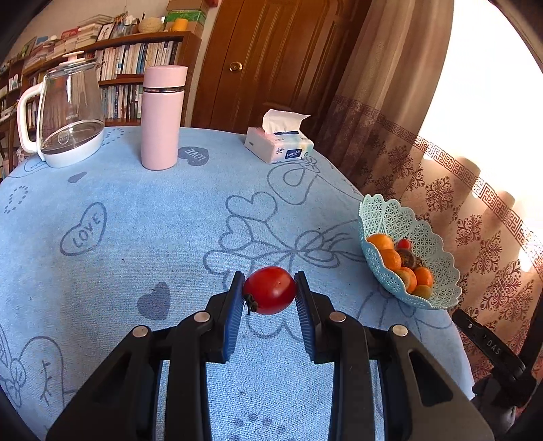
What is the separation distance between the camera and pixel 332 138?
956 millimetres

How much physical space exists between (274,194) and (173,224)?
0.524 ft

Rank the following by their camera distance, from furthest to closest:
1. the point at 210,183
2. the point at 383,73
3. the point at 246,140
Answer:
the point at 383,73 > the point at 246,140 > the point at 210,183

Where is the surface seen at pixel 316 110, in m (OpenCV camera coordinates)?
(0.294, -0.715, 1.154)

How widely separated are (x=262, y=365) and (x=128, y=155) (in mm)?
370

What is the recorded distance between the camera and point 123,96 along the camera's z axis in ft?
2.677

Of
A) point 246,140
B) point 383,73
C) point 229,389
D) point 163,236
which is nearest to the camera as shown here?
point 229,389

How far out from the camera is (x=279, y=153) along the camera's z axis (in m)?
0.395

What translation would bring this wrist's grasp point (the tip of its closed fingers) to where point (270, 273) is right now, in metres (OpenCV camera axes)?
(0.001, -0.009, -0.023)

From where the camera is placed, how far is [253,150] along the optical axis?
1.382 feet

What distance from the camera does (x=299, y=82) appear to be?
40.85 inches

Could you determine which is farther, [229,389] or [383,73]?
[383,73]

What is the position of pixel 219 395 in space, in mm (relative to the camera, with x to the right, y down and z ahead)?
(-36, 125, 110)

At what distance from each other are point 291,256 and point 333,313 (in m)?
0.158

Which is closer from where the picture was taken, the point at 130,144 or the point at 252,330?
the point at 252,330

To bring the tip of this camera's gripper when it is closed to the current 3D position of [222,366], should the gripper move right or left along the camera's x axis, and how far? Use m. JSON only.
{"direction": "left", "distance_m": 0.036}

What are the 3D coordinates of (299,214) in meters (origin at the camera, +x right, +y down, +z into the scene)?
(0.043, -0.013, 0.300)

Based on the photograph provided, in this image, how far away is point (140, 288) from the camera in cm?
15.4

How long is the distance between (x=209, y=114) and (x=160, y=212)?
3.746 feet

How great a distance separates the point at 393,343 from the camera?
2.20 inches

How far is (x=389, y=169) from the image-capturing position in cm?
83.7

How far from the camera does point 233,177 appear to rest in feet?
1.057

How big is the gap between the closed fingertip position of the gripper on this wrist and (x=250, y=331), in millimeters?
65

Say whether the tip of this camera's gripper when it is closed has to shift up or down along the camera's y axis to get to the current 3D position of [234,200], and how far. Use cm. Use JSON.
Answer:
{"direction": "up", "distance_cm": 6.6}

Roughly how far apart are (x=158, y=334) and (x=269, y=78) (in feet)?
4.286

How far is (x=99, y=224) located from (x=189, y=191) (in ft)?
0.424

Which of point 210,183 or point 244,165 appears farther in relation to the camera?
point 244,165
